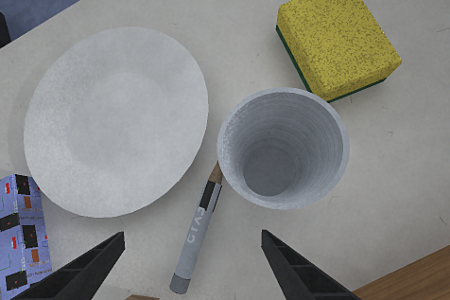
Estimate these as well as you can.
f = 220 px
Going by the picture from the wrist, should the gripper shift up or shift down to point at the box at (x=4, y=243)?
Down
Hand frame: the plate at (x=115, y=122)'s up/down offset from the tool axis?
Up: 3.6 inches
What's the fingertip-to-target distance if the target is the marker?
0.6 inches
How deep is the box at (x=4, y=243) relative to the fingertips, in the gripper's pointing direction?
1.3 inches
What distance is the cup from the robot's fingertips?
4.1 inches
My hand camera: how far up or down to the sponge at (x=335, y=44) from my aim?
Up: 5.9 inches
From fingertips to the spot at (x=217, y=65), what's the distance?
6.7 inches
Measure the sideways offset of the box at (x=4, y=243) from the jaws.
Left: 6.8 inches
